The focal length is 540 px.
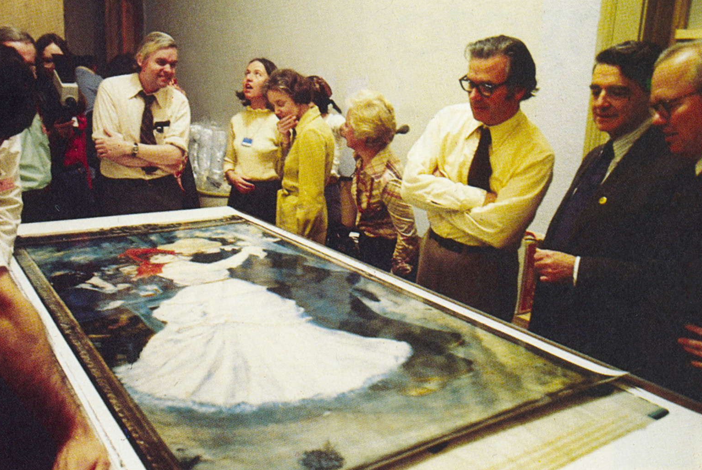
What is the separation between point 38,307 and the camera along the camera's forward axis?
1385 mm

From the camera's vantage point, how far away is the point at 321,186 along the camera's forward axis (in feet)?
9.45

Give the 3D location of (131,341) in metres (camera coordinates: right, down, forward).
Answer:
(-0.52, 0.25, 1.25)

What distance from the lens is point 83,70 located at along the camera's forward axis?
392cm

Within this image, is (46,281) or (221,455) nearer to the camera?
(221,455)

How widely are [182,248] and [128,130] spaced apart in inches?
47.3

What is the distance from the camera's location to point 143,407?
99 centimetres

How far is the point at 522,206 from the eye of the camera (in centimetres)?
195

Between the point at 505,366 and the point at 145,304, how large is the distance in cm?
96

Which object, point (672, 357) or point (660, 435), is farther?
point (672, 357)

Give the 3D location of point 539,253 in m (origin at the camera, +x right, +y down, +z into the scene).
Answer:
(0.59, 0.06, 1.74)

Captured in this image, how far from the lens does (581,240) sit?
1.72 metres

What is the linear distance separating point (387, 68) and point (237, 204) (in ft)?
4.49

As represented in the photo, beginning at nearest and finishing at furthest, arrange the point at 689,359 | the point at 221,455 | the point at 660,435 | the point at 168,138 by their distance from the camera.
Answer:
1. the point at 221,455
2. the point at 660,435
3. the point at 689,359
4. the point at 168,138

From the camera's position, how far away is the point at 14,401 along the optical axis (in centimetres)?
146

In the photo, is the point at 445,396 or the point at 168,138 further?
the point at 168,138

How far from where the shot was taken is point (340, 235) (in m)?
3.36

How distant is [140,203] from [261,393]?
6.98 ft

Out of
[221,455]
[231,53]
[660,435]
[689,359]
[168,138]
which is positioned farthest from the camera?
[231,53]

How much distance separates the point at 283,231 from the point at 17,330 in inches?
61.8

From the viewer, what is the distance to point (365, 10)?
3788 mm

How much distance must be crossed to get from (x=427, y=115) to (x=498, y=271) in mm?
1622

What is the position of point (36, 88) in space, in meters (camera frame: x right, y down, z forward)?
(-1.79, -0.84, 2.99)
